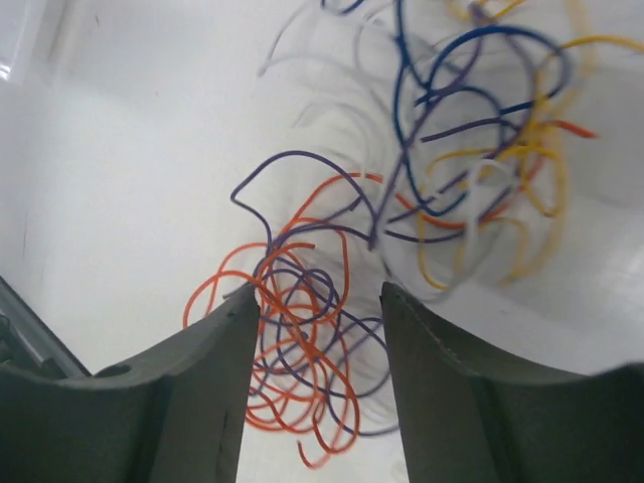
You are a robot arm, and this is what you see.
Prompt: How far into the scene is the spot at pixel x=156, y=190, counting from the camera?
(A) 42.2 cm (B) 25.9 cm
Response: B

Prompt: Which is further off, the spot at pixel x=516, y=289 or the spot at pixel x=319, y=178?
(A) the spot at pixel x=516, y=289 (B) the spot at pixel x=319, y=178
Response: B

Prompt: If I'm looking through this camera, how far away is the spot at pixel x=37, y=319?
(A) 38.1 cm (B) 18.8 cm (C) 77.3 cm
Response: A

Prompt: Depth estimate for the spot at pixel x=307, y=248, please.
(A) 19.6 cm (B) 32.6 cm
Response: A

